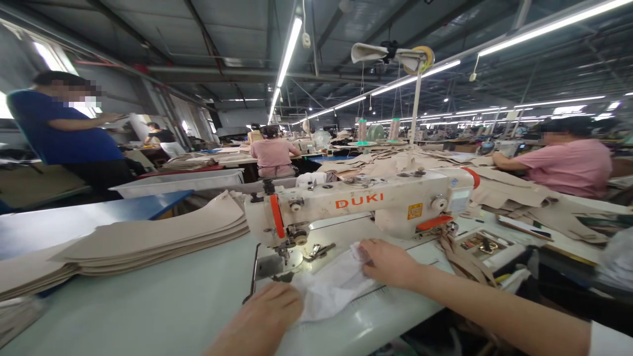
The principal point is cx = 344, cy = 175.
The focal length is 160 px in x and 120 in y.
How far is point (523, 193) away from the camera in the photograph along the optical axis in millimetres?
644

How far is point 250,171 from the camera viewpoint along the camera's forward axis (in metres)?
2.006

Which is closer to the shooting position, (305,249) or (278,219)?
(278,219)

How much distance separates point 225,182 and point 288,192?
3.823ft

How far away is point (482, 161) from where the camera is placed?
130.0 cm

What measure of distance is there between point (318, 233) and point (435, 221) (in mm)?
315

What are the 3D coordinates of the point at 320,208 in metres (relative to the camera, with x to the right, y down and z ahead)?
(-0.044, 0.081, 0.295)

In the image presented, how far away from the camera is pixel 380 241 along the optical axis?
337 mm

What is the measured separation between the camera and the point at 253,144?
160.6 centimetres

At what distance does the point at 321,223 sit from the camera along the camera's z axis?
0.516 m

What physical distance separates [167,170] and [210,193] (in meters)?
1.030

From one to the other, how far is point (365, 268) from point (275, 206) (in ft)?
0.806

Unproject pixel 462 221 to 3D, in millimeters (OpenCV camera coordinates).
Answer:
(368, 191, 496)

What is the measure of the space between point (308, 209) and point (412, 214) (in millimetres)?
261

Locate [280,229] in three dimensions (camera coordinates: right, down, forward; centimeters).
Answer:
(-9.9, 11.3, 25.0)

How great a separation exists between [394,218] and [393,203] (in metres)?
0.078

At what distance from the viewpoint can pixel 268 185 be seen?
0.294m

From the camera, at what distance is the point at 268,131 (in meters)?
1.529

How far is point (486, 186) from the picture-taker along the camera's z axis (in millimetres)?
703
